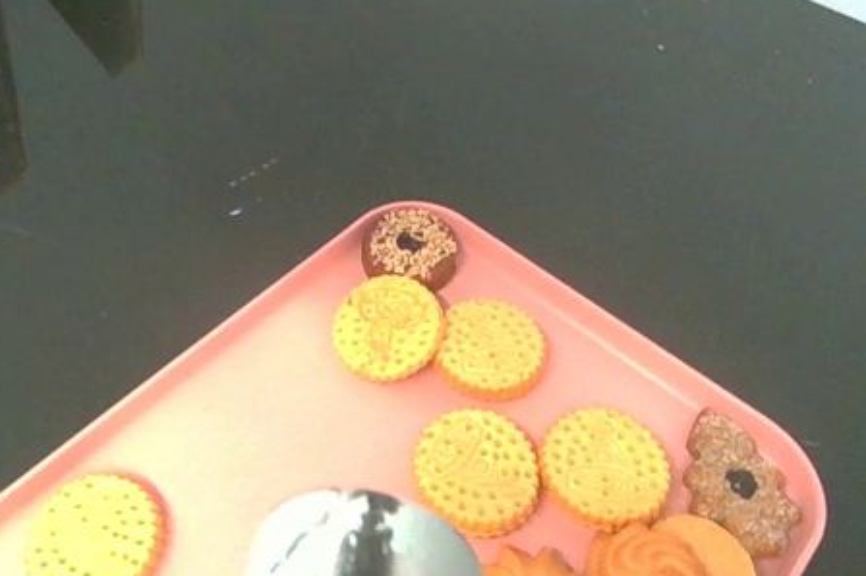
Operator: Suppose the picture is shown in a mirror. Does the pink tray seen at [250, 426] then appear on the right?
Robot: yes
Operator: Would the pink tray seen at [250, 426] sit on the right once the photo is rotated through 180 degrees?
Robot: yes
